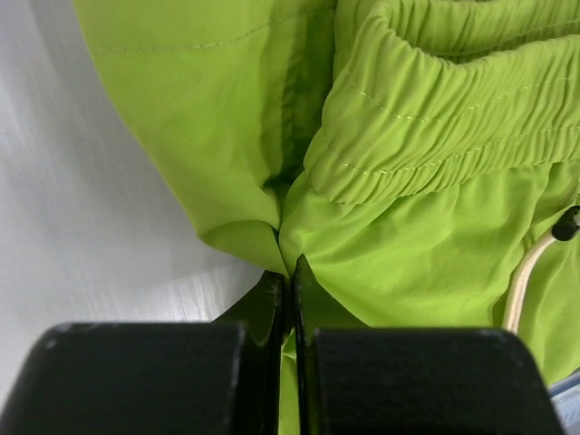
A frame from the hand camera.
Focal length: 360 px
I'd like the distance from the camera to the stretchy waistband at 454,110. [millimetres] Leave out the unit.

121

Need depth of the surface at 222,119 from the camera. [millimetres] Leave out the unit.

118

Depth estimate for the surface at 195,189, please. [millimetres] Leave out the unit.

122

Judging by depth only, is the surface at 174,93 nearer to the viewer than the surface at 526,318?

Yes.

Tell me by how much the surface at 275,180 is farther from the camera than the surface at 346,18. [millimetres] Leave out the unit.

22

Estimate the true distance between the stretchy waistband at 454,110 and the surface at 526,318. [millimetres] Leave out the unit.

166

